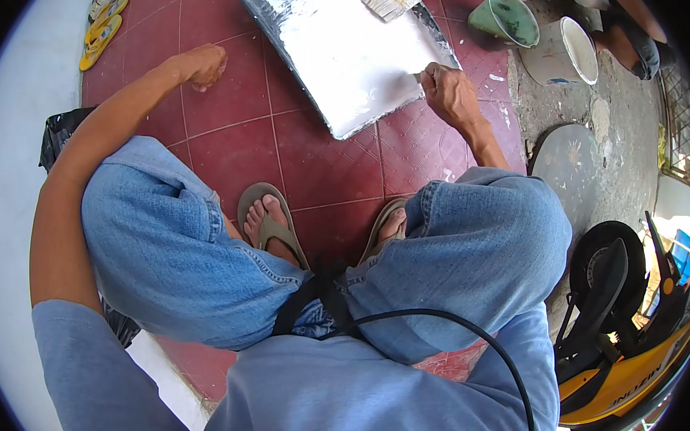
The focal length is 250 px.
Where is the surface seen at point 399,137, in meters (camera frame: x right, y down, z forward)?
(0.109, -0.157, 0.468)

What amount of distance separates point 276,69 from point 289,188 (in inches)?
9.80

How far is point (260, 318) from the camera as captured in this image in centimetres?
26.1

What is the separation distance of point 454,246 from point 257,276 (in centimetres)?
19.5

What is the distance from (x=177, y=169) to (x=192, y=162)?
30.7 centimetres

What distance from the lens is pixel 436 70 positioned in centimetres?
28.1

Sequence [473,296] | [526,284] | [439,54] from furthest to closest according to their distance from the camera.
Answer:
[439,54] → [473,296] → [526,284]

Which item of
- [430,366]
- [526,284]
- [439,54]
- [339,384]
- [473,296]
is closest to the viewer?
[526,284]

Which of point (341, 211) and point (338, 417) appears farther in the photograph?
point (341, 211)

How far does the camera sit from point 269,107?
43.0 centimetres

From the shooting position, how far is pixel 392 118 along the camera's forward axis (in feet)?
1.491

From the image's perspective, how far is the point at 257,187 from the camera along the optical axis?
0.458m

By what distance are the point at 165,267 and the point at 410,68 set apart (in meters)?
0.469

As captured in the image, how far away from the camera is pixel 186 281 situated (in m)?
0.168

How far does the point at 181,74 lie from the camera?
0.204m

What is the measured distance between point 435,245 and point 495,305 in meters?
0.068

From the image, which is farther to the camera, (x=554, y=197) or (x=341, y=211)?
(x=341, y=211)

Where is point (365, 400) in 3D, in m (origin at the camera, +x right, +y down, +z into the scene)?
(0.018, 0.161, 0.168)

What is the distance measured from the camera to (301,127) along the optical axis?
0.451m

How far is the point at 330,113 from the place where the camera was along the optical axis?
15.41 inches

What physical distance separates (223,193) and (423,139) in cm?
43.6

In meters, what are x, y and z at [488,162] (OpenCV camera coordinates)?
(0.190, -0.071, 0.281)

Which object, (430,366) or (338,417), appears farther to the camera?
(430,366)
